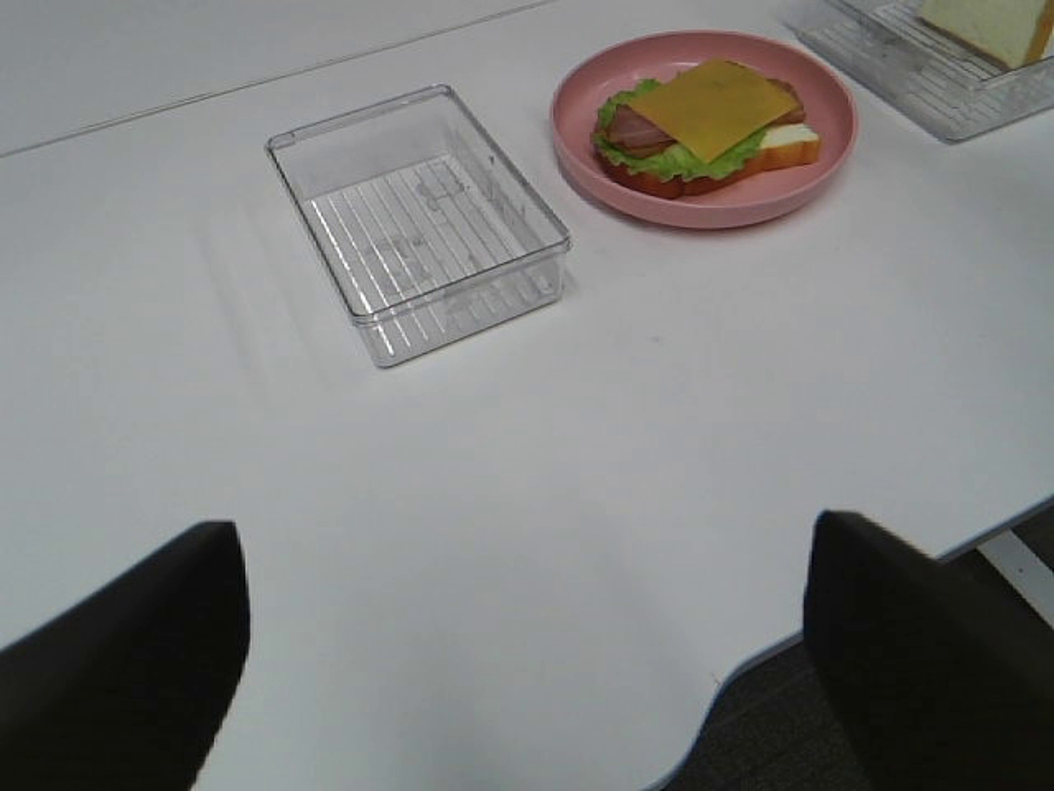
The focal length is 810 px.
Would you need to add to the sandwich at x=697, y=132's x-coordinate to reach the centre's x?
no
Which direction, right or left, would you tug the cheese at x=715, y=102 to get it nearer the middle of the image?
left
